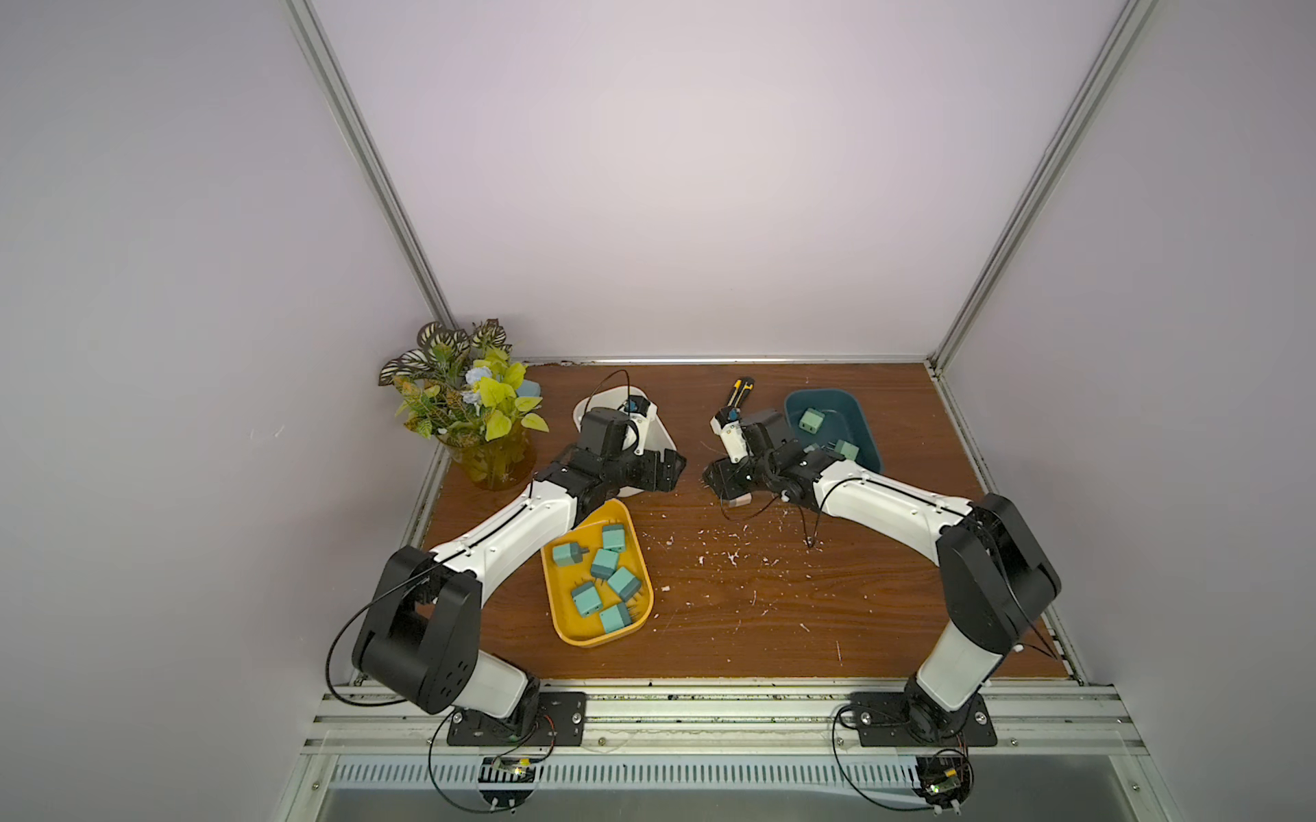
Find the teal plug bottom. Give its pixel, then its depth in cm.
(624, 583), 85.4 cm
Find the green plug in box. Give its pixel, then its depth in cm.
(812, 419), 108.7 cm
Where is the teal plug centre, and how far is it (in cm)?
(604, 562), 88.7 cm
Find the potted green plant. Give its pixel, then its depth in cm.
(467, 390), 84.9 cm
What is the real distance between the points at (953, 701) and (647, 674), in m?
0.435
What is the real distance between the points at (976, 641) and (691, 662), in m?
0.454
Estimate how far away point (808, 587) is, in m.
0.879
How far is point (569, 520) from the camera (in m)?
0.609
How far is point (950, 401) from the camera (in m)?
1.211
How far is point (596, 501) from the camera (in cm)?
66.2
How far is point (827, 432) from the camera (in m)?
1.096
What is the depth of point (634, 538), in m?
0.873
